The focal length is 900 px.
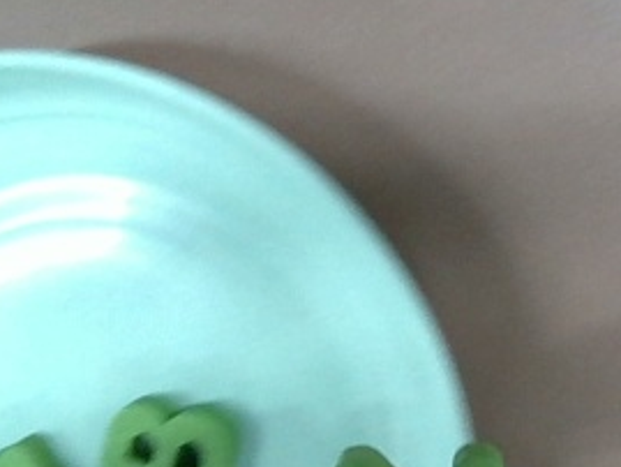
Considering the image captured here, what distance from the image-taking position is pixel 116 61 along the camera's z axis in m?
0.227

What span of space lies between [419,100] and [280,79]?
34 millimetres

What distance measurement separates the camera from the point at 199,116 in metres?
0.197

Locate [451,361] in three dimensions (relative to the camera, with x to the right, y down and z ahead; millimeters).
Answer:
(34, 31, 217)

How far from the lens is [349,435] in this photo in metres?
0.220

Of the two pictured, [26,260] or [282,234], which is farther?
[26,260]

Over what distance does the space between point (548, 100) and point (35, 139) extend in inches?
4.74

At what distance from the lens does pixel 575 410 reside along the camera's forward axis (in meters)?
0.211

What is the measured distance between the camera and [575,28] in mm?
194

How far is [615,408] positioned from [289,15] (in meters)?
0.122

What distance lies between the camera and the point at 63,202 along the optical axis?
230mm

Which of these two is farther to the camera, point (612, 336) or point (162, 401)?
point (162, 401)

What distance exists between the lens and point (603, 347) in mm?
206

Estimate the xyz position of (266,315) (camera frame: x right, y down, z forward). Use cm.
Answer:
(-1.0, 1.9, 22.0)

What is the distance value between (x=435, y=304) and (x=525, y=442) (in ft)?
0.134

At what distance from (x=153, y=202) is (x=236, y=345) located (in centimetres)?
4.0

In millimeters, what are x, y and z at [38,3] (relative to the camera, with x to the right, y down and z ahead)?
(-65, -56, 230)

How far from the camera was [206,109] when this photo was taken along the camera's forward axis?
194mm

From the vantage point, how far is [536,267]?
0.679ft
